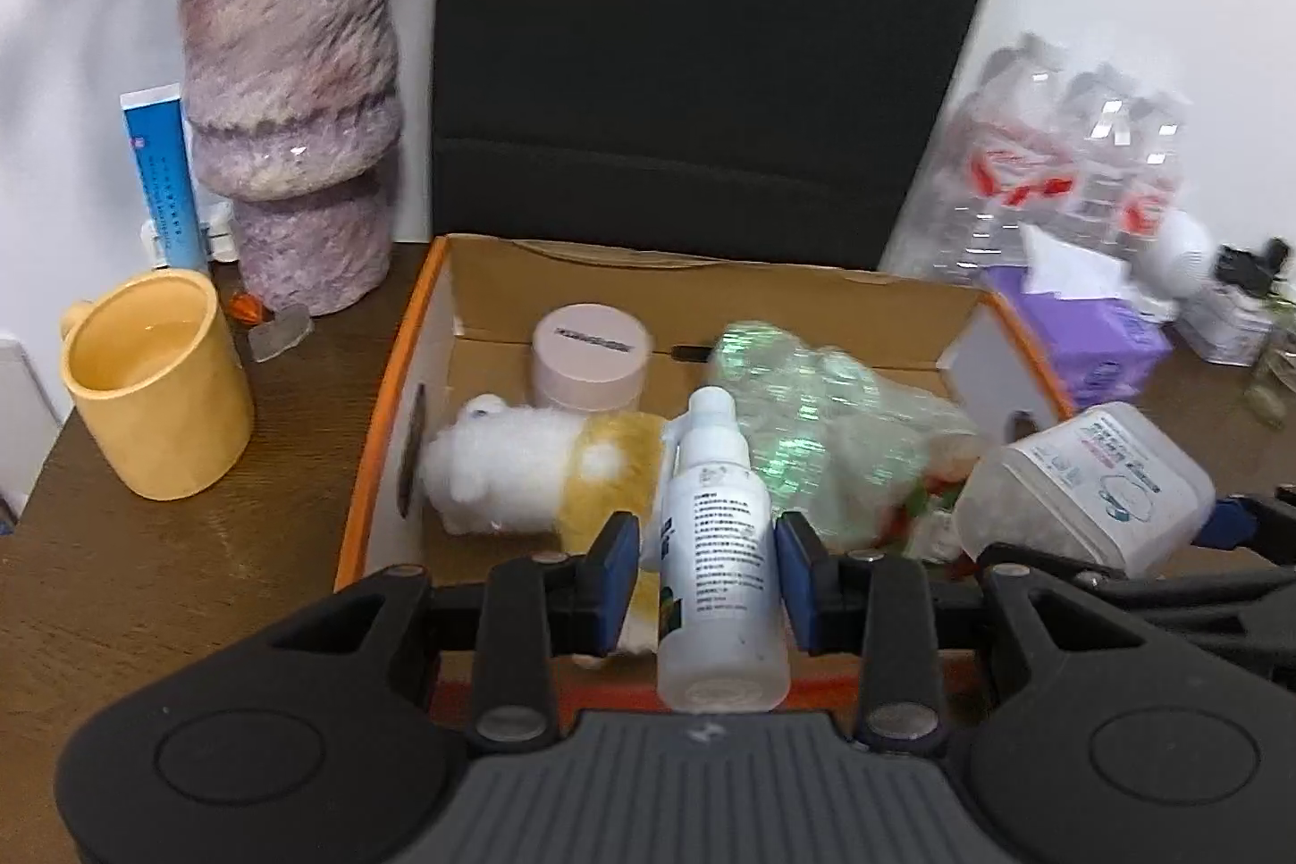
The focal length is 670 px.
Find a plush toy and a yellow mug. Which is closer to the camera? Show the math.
Plush toy: at (503, 471), depth ≈ 25.2 cm
Yellow mug: at (156, 439), depth ≈ 22.4 cm
Compare the depths: 22.4 < 25.2
Closer to the camera: yellow mug
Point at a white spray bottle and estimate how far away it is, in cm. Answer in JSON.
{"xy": [722, 660], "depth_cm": 11.6}
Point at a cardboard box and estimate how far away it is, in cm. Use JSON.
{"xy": [479, 297], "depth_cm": 34.7}
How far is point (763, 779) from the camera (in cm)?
5.1
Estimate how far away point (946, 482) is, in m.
0.308
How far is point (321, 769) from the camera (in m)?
0.046
